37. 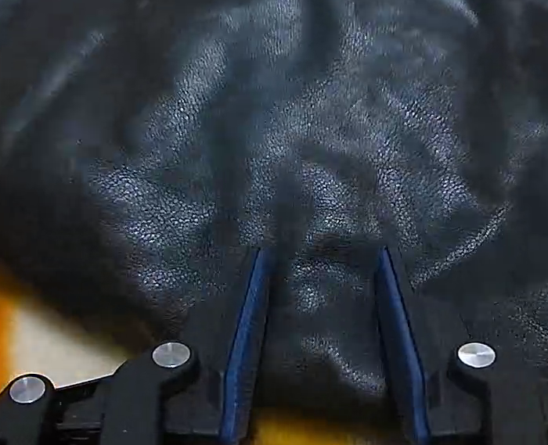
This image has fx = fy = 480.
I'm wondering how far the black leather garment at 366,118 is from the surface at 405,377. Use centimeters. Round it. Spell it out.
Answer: eight centimetres
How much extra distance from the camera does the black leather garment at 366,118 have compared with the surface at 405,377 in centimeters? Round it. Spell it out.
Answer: six centimetres
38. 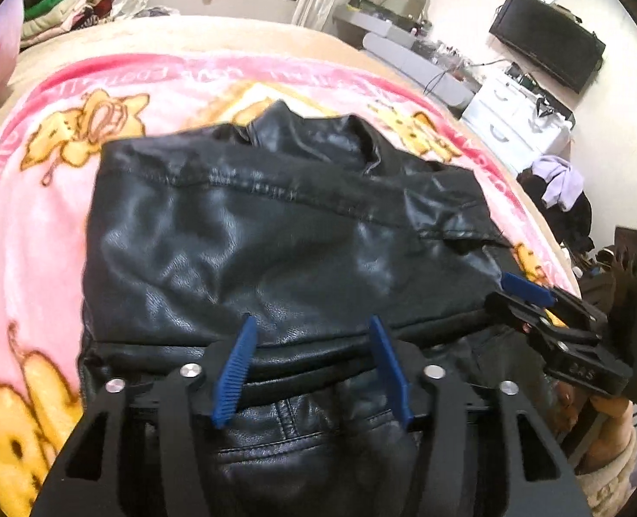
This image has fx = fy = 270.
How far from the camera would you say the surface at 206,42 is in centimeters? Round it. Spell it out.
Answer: fifty-two centimetres
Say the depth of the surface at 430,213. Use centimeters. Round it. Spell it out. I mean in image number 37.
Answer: twelve centimetres
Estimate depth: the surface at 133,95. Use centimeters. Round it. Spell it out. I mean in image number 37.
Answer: fifteen centimetres
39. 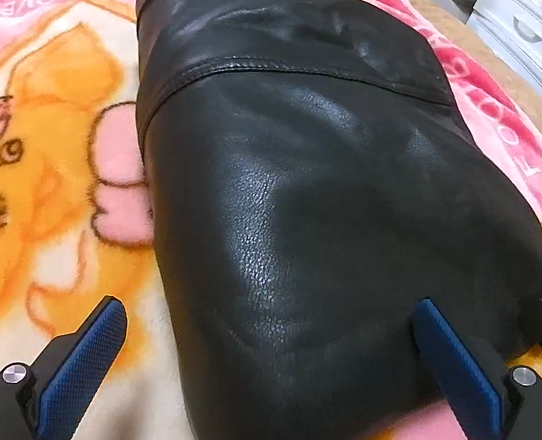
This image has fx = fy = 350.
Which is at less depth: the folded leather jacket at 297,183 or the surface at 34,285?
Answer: the folded leather jacket at 297,183
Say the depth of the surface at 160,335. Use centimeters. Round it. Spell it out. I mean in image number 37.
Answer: thirteen centimetres
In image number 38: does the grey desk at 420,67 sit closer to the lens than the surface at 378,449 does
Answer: no
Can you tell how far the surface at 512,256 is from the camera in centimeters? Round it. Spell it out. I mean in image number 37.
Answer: eleven centimetres
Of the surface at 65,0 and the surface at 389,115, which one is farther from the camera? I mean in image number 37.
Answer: the surface at 65,0
